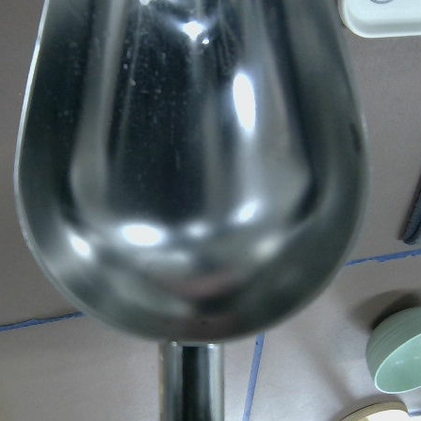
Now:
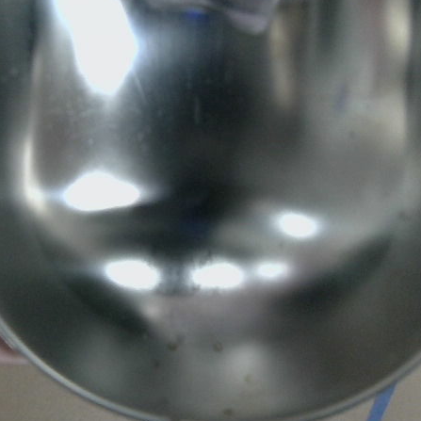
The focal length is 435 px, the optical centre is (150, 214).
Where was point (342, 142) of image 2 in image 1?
out of view
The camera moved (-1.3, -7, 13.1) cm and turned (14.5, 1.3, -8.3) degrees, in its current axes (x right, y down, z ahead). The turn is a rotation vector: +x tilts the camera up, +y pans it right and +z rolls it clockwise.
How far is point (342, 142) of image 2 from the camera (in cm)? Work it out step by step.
Same point in image 1: out of view, so can't triangulate
Estimated depth: about 10.7 cm
